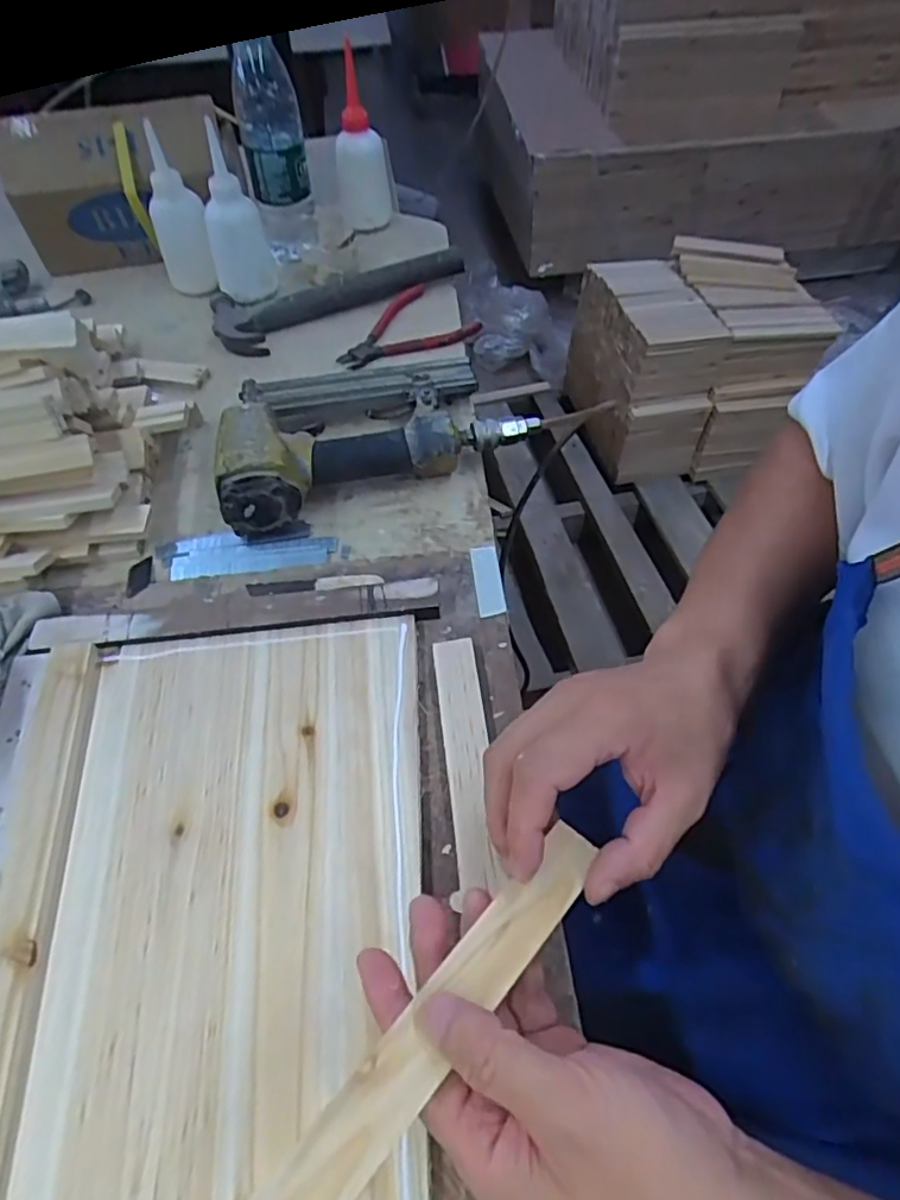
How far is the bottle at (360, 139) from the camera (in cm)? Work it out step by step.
Edge pixels: (345, 39), (375, 230)
Physical size across the line of sight ≈ 21.8 cm
Size in pixels = √((375 - 345)² + (230 - 39)²) = 193 px
Focal length ≈ 670 px
Depth = focal length × physical size / size in pixels = 670 × 21.8 / 193 = 75.7 cm
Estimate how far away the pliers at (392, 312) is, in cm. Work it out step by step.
Edge pixels: (337, 359), (482, 324)
Physical size across the line of sight ≈ 15.0 cm
Size in pixels = √((482 - 337)² + (359 - 324)²) = 149 px
Depth = focal length × physical size / size in pixels = 670 × 15.0 / 149 = 67.4 cm
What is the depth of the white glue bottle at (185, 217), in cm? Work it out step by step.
Edge pixels: (148, 118), (178, 291)
Physical size across the line of sight ≈ 18.0 cm
Size in pixels = √((178 - 148)² + (291 - 118)²) = 176 px
Depth = focal length × physical size / size in pixels = 670 × 18.0 / 176 = 68.5 cm
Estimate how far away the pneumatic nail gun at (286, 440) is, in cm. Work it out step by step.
Edge pixels: (219, 419), (476, 389)
Physical size across the line of sight ≈ 22.1 cm
Size in pixels = √((476 - 219)² + (419 - 389)²) = 259 px
Depth = focal length × physical size / size in pixels = 670 × 22.1 / 259 = 57.2 cm
